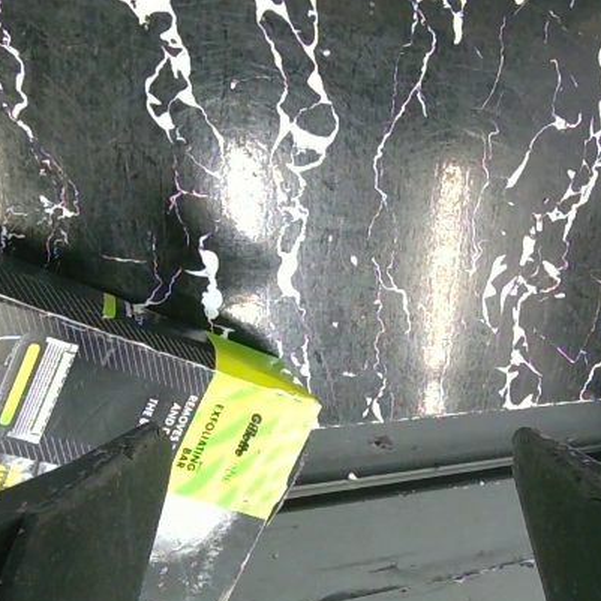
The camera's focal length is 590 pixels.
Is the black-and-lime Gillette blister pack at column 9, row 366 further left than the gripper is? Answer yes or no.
yes
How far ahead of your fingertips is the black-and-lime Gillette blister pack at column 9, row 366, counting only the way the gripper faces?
~3.0 cm
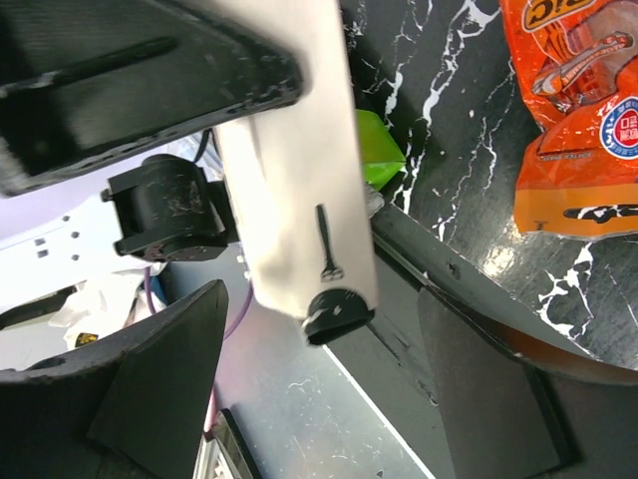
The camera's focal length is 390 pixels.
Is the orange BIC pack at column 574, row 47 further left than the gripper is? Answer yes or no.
no
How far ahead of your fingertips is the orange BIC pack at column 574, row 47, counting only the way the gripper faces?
~10.2 cm
